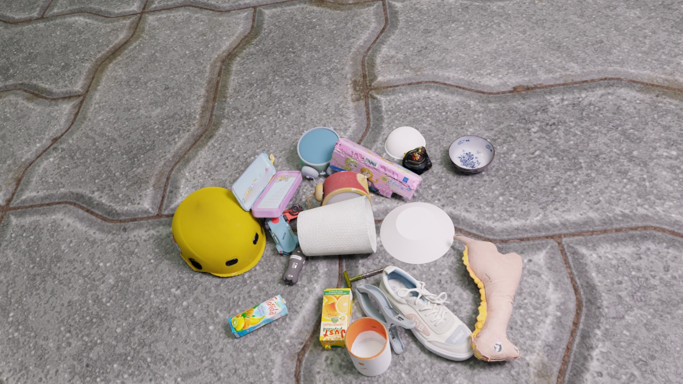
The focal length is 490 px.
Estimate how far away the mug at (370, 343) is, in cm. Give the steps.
Edge pixels: (368, 317), (369, 376)
Actual span ≈ 11.6 cm
Apparent span = √((369 − 368)² + (376 − 317)²) = 59 px
Distance from the camera = focal length × actual span ÷ apparent span = 490 × 11.6 ÷ 59 = 96.3 cm
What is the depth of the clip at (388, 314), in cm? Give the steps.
Edge pixels: (356, 288), (403, 349)
Actual span ≈ 16.1 cm
Apparent span = √((403 − 356)² + (349 − 288)²) = 77 px
Distance from the camera = focal length × actual span ÷ apparent span = 490 × 16.1 ÷ 77 = 102.5 cm
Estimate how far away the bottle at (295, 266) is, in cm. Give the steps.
Edge pixels: (300, 247), (286, 284)
Actual span ≈ 9.3 cm
Apparent span = √((300 − 286)² + (284 − 247)²) = 40 px
Distance from the camera = focal length × actual span ÷ apparent span = 490 × 9.3 ÷ 40 = 113.9 cm
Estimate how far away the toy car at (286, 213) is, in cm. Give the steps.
Edge pixels: (274, 223), (301, 206)
Actual span ≈ 8.0 cm
Apparent span = √((301 − 274)² + (223 − 206)²) = 32 px
Distance from the camera = focal length × actual span ÷ apparent span = 490 × 8.0 ÷ 32 = 122.5 cm
